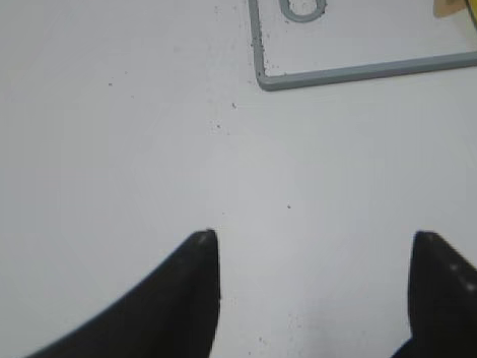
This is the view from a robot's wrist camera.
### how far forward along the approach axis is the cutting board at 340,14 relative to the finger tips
346 mm.

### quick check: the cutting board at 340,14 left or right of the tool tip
Right.

